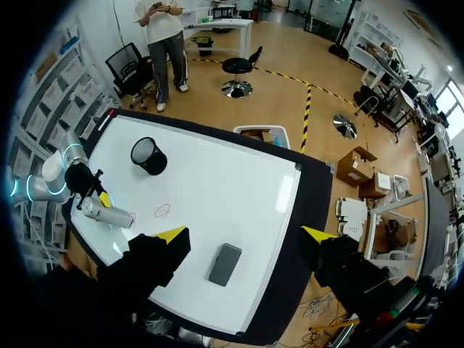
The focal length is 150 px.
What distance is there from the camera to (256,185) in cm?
43.6

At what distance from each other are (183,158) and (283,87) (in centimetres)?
181.0

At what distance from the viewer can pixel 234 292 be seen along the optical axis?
327mm

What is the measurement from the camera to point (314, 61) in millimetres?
2129

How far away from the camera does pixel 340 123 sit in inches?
59.89

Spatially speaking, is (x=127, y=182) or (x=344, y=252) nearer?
(x=344, y=252)

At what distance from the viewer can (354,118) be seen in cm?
159.8

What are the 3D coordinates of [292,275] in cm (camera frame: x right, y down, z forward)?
(14.4, 28.8, 34.6)

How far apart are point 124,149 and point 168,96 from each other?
1377 millimetres

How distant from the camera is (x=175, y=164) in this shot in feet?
1.490

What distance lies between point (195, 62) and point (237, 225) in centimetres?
261.1

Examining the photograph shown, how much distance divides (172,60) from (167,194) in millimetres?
1576

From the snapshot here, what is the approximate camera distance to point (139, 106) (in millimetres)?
1536

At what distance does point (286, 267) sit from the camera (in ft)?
1.165

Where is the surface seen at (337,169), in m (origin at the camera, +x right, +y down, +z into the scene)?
(0.973, -0.050, 1.325)

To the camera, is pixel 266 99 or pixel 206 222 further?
pixel 266 99

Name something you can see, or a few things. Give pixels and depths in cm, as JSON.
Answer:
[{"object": "eraser", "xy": [225, 265], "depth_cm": 32.4}]

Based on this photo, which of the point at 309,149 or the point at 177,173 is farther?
the point at 309,149
